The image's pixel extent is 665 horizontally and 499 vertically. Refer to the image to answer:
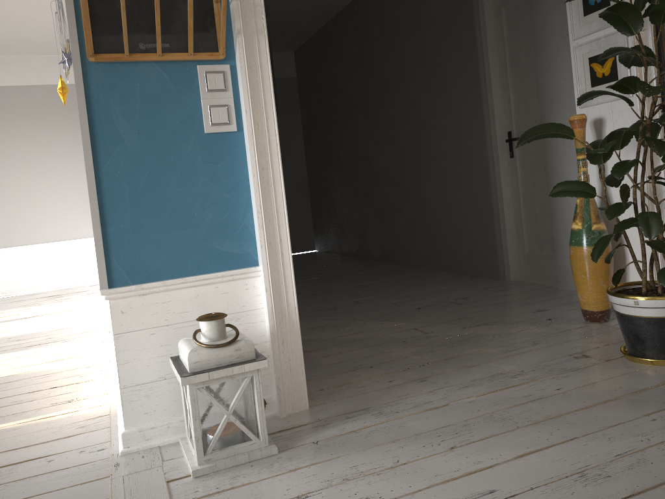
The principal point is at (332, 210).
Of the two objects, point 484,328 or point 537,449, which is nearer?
point 537,449

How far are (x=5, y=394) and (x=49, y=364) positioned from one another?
54 centimetres

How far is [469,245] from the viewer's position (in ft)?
16.2

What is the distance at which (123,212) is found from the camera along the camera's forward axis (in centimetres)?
208

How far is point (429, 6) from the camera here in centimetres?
510

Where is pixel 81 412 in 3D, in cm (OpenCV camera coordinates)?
(-112, 90, 256)

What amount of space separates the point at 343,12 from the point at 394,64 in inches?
55.2

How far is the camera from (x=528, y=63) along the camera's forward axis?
422 centimetres

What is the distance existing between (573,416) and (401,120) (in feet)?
13.7

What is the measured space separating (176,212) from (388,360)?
4.30ft

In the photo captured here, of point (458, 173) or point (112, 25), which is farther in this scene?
point (458, 173)

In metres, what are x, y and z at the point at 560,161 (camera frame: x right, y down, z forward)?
(1.60, -0.34, 4.02)

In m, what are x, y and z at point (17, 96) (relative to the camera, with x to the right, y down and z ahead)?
(-3.99, -1.44, 7.28)

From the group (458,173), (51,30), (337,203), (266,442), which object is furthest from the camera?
(337,203)

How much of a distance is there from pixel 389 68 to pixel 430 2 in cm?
95

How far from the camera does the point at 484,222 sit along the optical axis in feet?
15.5

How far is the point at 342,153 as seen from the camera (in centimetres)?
731

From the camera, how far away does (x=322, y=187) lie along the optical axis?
8.12 meters

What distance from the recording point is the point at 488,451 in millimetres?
1779

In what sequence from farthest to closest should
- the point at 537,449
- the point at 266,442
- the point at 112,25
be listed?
the point at 112,25
the point at 266,442
the point at 537,449

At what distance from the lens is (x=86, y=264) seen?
297 inches

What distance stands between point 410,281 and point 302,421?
9.81 ft

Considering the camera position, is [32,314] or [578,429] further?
[32,314]
